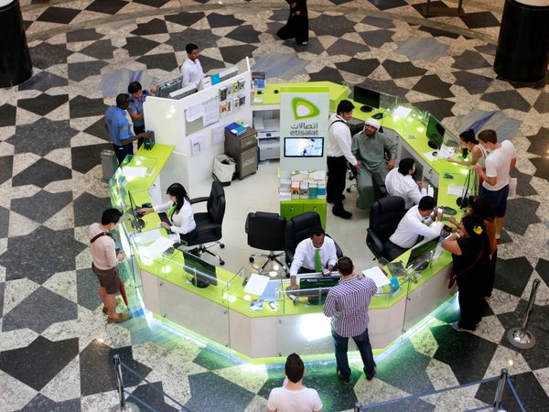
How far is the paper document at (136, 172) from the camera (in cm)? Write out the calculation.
Edges: (122, 171), (147, 172)
True span ≈ 26.7 cm
Apparent span = √((147 - 122)² + (172 - 171)²) = 25 px
Focal length ≈ 760 px
Depth = focal length × true span / apparent span = 760 × 26.7 / 25 = 811.7 cm
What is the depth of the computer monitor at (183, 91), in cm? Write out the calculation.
Edges: (169, 97), (197, 86)
True span ≈ 35.1 cm
Apparent span = √((197 - 169)² + (97 - 86)²) = 30 px
Depth = focal length × true span / apparent span = 760 × 35.1 / 30 = 889.2 cm
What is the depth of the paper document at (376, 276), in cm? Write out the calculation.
Edges: (368, 268), (385, 285)
True span ≈ 21.8 cm
Apparent span = √((385 - 368)² + (285 - 268)²) = 24 px
Depth = focal length × true span / apparent span = 760 × 21.8 / 24 = 690.3 cm
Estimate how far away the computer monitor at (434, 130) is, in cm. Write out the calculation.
Edges: (437, 120), (431, 148)
True span ≈ 33.5 cm
Apparent span = √((437 - 431)² + (148 - 120)²) = 29 px
Depth = focal length × true span / apparent span = 760 × 33.5 / 29 = 877.9 cm
